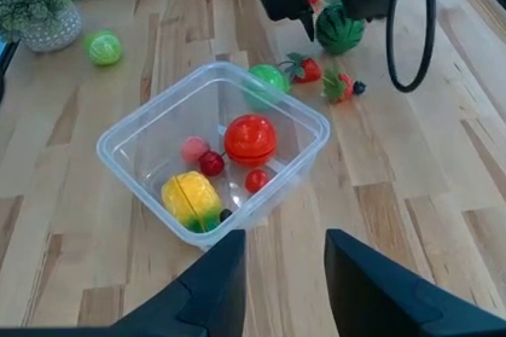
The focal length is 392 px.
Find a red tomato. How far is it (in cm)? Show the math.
Pixel: (251, 138)
Opposite edges: (250, 115), (250, 168)
Span in pixels = 168 - 115 = 53 px
True span: about 5.4 cm
Depth = focal length * true span / span in pixels = 392 * 5.4 / 53 = 39.9 cm
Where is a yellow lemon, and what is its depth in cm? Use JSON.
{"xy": [189, 193], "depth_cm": 35.8}
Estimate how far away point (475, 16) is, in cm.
52.6
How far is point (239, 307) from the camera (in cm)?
8.8
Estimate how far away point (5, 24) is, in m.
0.530
